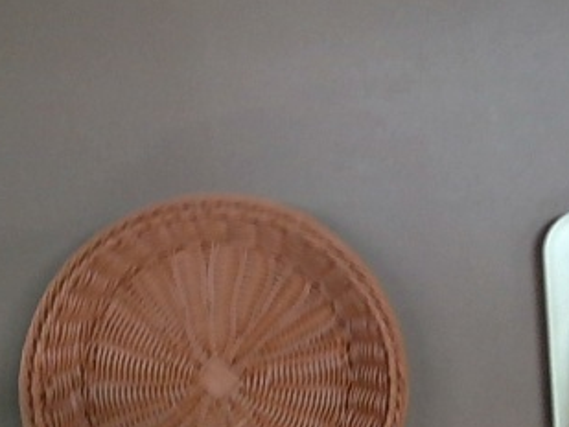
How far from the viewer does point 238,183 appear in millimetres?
596

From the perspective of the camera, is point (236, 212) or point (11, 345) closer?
point (236, 212)

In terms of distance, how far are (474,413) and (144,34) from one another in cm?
42.4

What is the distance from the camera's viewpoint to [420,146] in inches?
23.92

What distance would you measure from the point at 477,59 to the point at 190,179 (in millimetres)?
264

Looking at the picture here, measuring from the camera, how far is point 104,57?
0.59m

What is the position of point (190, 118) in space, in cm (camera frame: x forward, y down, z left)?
(59.4, -7.8, 7.8)

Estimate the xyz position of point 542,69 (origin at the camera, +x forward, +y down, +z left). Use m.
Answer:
(0.615, -0.124, -0.220)

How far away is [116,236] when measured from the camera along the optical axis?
538 mm

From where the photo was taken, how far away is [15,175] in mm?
584

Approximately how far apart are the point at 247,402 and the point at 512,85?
13.71 inches

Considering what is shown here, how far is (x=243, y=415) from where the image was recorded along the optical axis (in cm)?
58.2

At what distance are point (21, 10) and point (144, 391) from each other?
1.077ft

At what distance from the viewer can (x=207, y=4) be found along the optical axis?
595 millimetres

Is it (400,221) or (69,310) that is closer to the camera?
(69,310)

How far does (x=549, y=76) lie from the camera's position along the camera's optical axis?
0.62 metres

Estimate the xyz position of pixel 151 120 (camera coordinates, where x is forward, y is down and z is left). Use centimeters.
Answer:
(59.1, -7.7, 11.0)

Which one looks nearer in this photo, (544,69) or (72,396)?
(72,396)

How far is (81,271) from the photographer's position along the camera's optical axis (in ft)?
1.78

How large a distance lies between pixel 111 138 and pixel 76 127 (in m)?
0.03

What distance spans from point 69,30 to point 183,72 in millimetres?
100
